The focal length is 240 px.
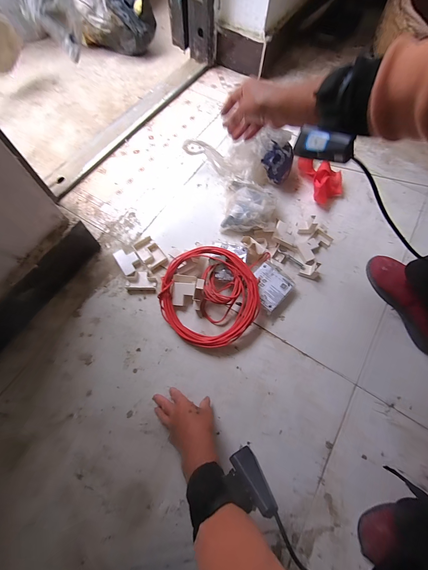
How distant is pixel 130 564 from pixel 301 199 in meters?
0.81

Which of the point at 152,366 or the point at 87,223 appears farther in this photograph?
the point at 87,223

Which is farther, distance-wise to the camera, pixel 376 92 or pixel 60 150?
pixel 60 150

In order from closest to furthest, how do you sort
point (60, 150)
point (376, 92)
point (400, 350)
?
point (376, 92) → point (400, 350) → point (60, 150)

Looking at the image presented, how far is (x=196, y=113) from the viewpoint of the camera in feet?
2.46

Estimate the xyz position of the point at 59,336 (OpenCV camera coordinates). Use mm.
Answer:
(-324, 107, 501)

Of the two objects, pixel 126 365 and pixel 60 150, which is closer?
pixel 126 365

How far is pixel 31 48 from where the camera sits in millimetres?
975

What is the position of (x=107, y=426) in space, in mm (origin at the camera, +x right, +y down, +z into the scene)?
(-199, 265, 447)

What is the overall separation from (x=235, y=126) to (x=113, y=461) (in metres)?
0.62

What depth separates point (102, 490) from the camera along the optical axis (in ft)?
1.37

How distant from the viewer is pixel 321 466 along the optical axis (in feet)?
1.42

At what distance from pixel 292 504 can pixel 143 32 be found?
5.014ft

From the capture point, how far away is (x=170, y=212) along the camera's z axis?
24.41 inches

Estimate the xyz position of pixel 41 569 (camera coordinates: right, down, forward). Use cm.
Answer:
(-26.3, 43.4, 36.5)

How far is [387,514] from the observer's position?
0.39 meters

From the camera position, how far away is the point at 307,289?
56.0cm

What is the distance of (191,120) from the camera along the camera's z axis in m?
0.74

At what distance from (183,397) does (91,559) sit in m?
0.27

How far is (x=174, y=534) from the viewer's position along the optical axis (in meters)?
0.39

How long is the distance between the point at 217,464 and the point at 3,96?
1347 millimetres

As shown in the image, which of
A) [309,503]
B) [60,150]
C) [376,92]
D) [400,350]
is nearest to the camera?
[376,92]

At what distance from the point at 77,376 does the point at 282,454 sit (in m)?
0.42
